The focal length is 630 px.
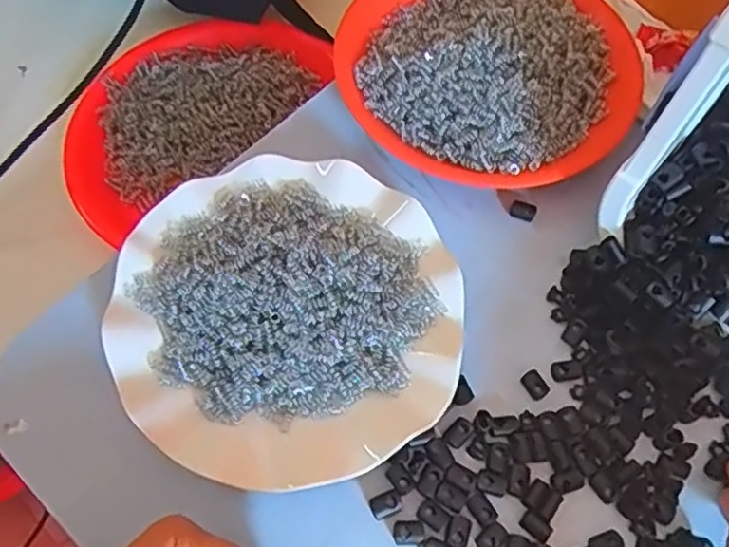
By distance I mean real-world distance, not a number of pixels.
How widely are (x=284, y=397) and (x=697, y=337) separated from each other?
218 mm

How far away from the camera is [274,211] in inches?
14.05

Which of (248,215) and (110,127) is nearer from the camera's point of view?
(248,215)

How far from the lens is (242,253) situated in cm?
34.2

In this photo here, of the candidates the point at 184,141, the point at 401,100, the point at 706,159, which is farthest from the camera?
the point at 184,141

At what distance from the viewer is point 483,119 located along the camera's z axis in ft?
1.28

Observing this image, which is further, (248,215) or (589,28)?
(589,28)

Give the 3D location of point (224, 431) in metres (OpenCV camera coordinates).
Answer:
(-0.070, 0.079, 0.315)

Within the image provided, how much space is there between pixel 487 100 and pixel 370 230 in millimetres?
114

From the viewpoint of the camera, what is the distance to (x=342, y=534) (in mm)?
305

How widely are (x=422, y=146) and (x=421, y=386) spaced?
0.491ft

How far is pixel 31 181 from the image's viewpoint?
17.35 inches

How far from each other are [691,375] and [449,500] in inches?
5.85

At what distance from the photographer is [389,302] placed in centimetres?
33.7

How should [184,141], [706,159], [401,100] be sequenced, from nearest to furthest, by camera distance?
[706,159] → [401,100] → [184,141]

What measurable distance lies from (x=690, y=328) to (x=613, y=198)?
7.9 cm

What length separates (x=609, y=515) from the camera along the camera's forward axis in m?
0.31

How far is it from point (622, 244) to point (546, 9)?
0.542ft

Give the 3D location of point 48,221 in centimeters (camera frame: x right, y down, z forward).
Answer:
(-23.7, -3.9, 47.6)

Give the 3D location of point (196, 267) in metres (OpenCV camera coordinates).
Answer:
(-0.090, -0.003, 0.339)

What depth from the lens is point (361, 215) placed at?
0.37 metres

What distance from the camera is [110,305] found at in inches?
13.09

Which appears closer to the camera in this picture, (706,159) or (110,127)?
(706,159)
